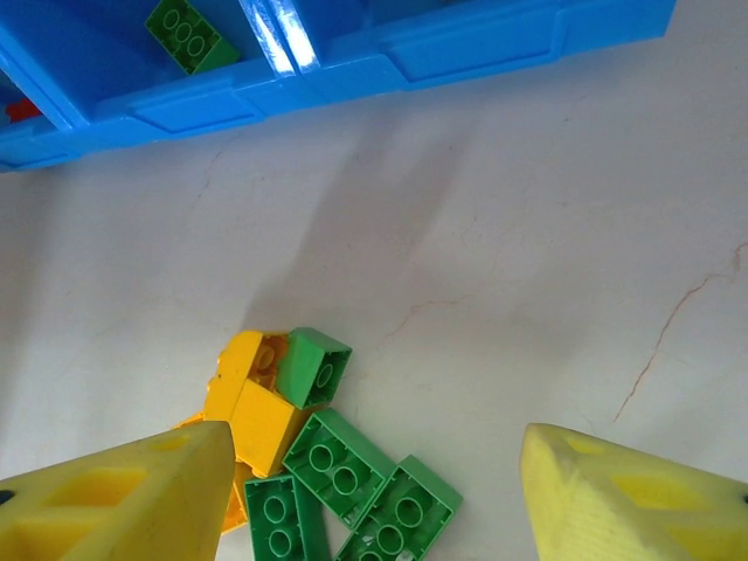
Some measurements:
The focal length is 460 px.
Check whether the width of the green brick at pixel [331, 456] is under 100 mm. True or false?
True

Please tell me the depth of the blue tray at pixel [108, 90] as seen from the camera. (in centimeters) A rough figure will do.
About 28 cm

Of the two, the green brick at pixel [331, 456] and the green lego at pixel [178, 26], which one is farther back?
The green lego

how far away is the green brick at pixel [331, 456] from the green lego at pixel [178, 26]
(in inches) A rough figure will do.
About 11 in

